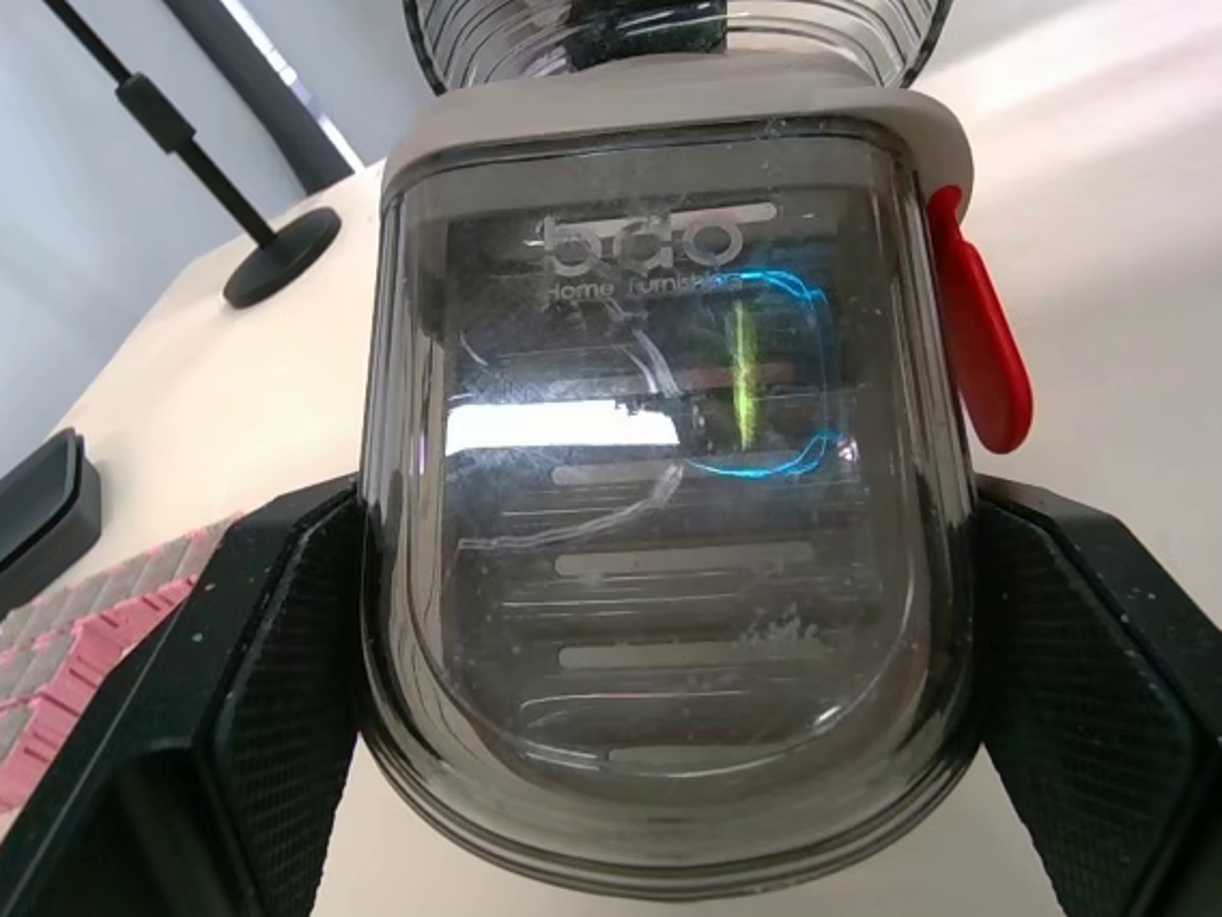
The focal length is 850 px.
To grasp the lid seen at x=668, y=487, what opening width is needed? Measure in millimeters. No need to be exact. 61 millimeters
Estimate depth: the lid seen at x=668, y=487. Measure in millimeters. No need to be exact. 85 millimeters
